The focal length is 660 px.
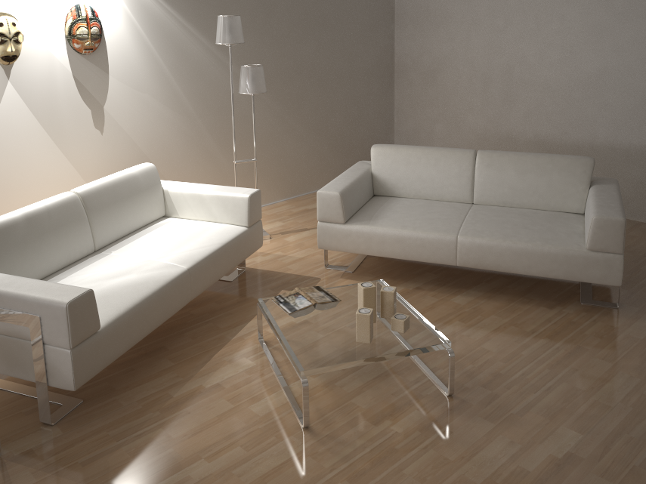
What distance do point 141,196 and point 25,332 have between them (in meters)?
1.43

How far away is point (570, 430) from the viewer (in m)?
2.88

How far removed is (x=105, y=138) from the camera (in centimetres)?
461

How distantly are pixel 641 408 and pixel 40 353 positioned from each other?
255 centimetres

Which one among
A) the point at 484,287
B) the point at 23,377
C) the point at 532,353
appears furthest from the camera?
the point at 484,287

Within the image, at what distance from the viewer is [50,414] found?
290cm

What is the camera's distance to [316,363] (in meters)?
2.89

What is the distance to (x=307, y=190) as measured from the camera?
614cm

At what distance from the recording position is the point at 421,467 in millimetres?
2678

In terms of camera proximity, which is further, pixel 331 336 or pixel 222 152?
pixel 222 152

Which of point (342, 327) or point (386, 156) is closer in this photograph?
point (342, 327)

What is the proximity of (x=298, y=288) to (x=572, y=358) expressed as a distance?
138 centimetres

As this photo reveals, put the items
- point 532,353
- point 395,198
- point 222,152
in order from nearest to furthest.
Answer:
1. point 532,353
2. point 395,198
3. point 222,152

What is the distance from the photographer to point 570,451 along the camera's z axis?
2.76 meters

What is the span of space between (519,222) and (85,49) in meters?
3.03

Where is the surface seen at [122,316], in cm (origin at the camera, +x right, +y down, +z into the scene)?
(-90, 33, 305)

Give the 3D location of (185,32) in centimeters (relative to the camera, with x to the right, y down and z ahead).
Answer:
(-105, -158, 483)

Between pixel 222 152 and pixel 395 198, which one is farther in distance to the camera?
pixel 222 152

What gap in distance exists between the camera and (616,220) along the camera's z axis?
11.8ft

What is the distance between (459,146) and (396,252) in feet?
8.39

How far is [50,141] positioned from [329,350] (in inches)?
101

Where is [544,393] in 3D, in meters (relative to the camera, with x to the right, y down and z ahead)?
(0.98, 0.66, 3.12)

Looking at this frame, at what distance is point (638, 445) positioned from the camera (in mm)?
2784
